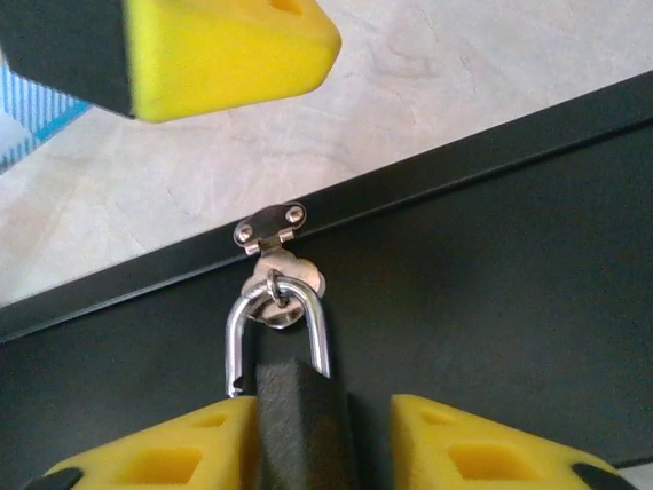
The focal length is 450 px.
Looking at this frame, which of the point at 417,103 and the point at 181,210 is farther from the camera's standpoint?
the point at 181,210

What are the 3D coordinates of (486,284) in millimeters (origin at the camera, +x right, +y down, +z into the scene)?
(38, 9, 107)

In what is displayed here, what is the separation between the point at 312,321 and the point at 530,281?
0.170ft

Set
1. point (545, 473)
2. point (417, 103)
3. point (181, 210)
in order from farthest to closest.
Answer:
point (181, 210) → point (417, 103) → point (545, 473)

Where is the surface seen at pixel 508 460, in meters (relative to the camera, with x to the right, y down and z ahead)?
(0.029, 0.034, 0.072)

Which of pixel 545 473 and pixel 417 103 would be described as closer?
pixel 545 473

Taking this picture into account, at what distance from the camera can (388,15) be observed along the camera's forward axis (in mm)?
463

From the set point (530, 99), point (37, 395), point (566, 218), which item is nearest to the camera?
point (566, 218)

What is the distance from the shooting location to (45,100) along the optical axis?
1.953ft

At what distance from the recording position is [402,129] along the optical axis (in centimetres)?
37.7

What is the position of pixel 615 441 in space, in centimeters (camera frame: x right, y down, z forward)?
(5.4, 3.7, 8.4)

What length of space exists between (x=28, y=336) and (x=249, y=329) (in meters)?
0.08

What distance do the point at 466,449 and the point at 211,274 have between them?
0.283 ft

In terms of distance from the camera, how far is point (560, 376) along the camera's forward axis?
3.64 inches

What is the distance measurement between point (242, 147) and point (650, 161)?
367 mm

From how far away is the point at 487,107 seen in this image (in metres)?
0.36

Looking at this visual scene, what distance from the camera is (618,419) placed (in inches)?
3.38

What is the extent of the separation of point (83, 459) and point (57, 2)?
71mm

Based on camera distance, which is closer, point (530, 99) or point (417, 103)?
point (530, 99)

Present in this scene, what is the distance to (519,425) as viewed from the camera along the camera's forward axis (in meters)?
0.09

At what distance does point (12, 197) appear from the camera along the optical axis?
522 mm

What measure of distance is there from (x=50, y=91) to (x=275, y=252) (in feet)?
2.04

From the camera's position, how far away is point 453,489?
0.06m
